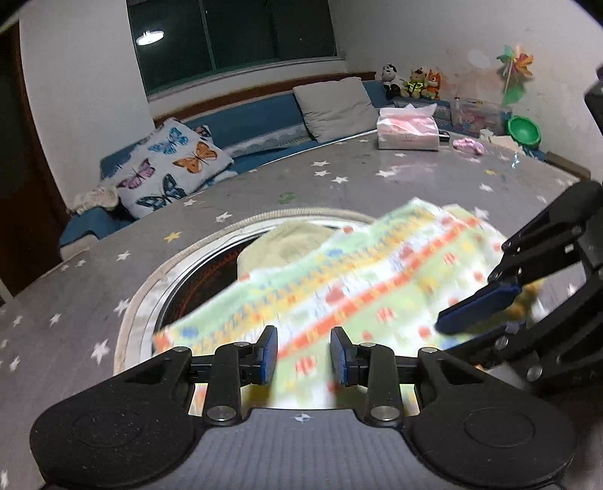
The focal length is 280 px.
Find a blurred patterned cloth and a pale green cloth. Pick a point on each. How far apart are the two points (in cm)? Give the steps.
Blurred patterned cloth: pixel (339, 287), depth ≈ 20.6 cm
Pale green cloth: pixel (290, 245), depth ≈ 28.2 cm
Gap across the image ≈ 5.3 cm
Depth gap = 28.2 − 20.6 = 7.6 cm
Straight-line distance = √(gap across the image² + depth gap²) = √(5.3² + 7.6²) = 9.3 cm
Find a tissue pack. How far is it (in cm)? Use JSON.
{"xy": [409, 130], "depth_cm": 45.5}
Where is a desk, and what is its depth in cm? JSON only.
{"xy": [75, 302], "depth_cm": 27.3}
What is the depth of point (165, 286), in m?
0.274
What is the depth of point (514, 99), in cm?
124.2
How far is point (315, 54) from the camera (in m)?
2.330
